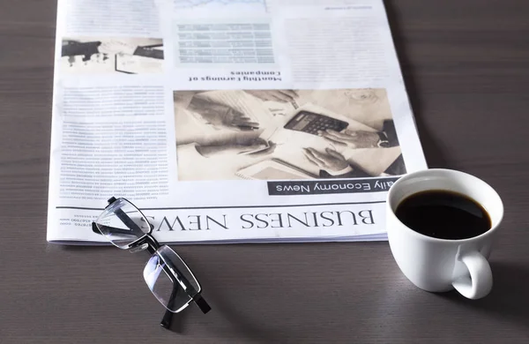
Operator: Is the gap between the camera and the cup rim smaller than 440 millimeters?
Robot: no
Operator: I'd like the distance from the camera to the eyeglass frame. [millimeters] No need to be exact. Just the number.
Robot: 833
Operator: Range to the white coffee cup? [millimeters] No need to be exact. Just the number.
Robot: 780
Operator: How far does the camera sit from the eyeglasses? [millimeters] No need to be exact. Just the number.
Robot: 837
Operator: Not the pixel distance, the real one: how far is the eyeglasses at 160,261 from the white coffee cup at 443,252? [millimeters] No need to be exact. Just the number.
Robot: 217
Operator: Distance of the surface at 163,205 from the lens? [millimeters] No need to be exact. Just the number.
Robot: 887
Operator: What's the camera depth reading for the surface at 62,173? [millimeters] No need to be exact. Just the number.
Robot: 905
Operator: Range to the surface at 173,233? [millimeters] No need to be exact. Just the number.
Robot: 869
